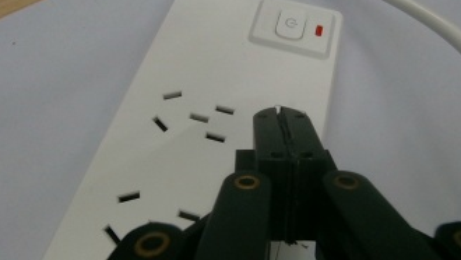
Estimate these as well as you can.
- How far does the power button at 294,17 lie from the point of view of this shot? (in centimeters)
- 14.6 centimeters.
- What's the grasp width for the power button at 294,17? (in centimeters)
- 1.3 centimeters.
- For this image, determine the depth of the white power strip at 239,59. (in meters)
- 0.137 meters.
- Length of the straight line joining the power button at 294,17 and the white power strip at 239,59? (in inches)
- 1.4 inches.
